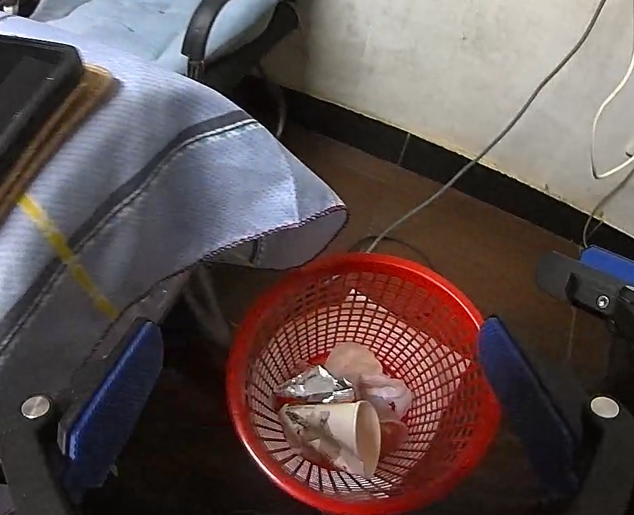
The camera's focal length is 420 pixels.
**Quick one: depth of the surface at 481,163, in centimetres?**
The camera is 100 cm from the surface at 481,163.

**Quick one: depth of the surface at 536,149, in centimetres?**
The camera is 89 cm from the surface at 536,149.

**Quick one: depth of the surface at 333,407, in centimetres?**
The camera is 33 cm from the surface at 333,407.

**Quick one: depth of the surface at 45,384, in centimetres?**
The camera is 13 cm from the surface at 45,384.

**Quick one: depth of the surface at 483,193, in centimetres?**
The camera is 108 cm from the surface at 483,193.

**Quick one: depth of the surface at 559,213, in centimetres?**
The camera is 101 cm from the surface at 559,213.

